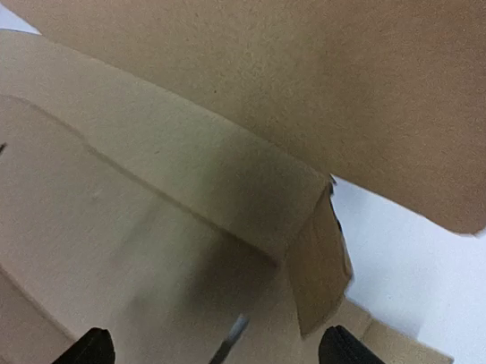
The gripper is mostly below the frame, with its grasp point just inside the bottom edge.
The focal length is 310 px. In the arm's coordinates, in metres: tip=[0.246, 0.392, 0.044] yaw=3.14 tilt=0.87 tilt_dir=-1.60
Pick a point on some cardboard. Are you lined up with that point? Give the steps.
Cardboard: at (373, 77)
Going straight down, the gripper lands at: (214, 337)
Offset right in the picture ≈ 0.037 m
Offset up in the picture ≈ 0.061 m
Picture right, in the arm's axes = (cos(yaw), sin(yaw)) = (cos(3.14), sin(3.14)) = (-1.000, 0.002)
Picture up, in the arm's axes = (-sin(yaw), cos(yaw)) = (-0.002, -1.000)
Move = offset right * picture right + offset up * picture up = 0.037 * (-1.000, 0.002) + 0.061 * (-0.002, -1.000) = (-0.037, -0.061) m
New position = tip + move = (0.246, 0.392) + (-0.037, -0.061) = (0.209, 0.331) m
Distance to move = sqrt((-0.037)^2 + (-0.061)^2) = 0.071 m
Lined up (within 0.02 m)? 0.071 >= 0.02, so no
